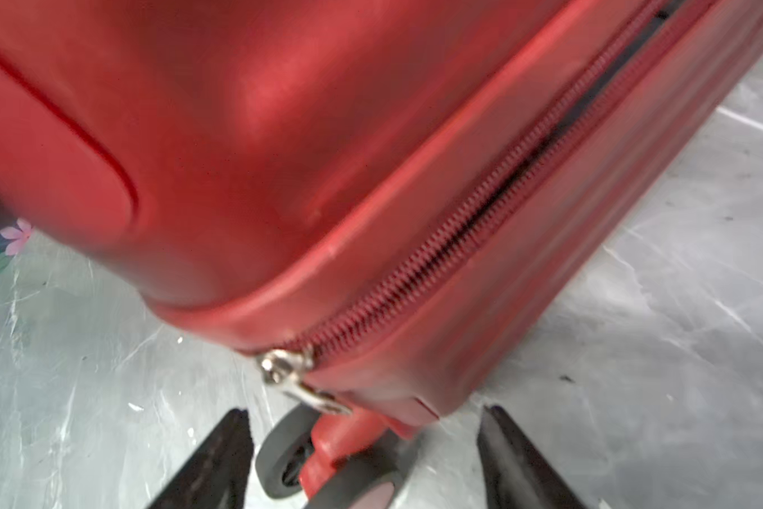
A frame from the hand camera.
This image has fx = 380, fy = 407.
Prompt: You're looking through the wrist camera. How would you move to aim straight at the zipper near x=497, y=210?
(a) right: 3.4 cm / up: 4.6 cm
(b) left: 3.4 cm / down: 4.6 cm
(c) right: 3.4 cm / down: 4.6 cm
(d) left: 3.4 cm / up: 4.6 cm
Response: a

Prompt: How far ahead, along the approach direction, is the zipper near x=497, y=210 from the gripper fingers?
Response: 1.9 cm.

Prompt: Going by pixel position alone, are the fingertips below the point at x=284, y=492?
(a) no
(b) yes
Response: a

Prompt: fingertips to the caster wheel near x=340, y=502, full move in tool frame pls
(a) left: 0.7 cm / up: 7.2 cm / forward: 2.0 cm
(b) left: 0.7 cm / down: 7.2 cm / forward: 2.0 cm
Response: b

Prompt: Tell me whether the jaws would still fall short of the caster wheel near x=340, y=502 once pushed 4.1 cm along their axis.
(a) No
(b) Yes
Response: a

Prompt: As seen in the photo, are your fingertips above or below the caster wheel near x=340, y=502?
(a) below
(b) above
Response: b

